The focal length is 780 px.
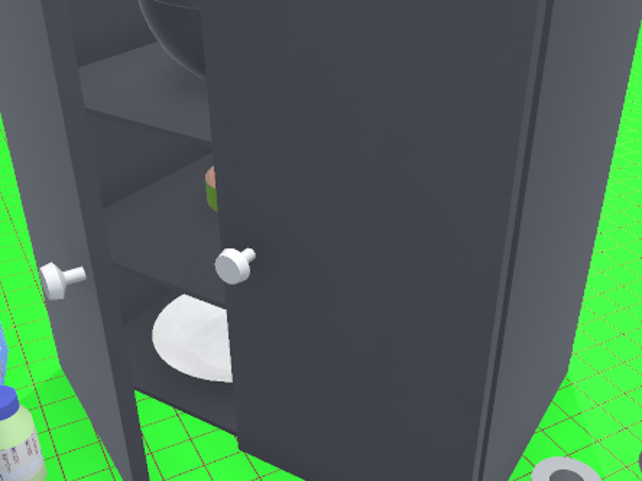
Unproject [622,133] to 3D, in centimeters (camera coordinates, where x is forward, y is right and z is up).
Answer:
(141.9, 56.1, 19.9)

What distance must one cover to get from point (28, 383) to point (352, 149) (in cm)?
49.6

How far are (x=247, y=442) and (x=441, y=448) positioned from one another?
210 millimetres

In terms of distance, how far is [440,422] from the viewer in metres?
0.57

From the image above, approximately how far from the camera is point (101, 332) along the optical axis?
58.7 centimetres

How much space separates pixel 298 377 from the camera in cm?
63.8

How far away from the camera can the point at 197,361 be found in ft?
2.72

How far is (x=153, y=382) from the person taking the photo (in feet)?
2.67

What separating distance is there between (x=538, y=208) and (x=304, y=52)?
0.18 metres

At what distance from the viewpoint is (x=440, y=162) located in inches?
18.77

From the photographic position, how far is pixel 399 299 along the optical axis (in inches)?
21.34

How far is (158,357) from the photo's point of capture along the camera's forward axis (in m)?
0.85

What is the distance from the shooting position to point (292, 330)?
616 mm

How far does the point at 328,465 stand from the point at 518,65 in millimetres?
393

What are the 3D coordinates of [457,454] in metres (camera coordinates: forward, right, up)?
(0.577, 0.103, -0.162)

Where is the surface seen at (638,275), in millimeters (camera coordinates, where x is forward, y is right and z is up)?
(995, 417, -45)

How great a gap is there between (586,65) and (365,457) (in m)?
0.35
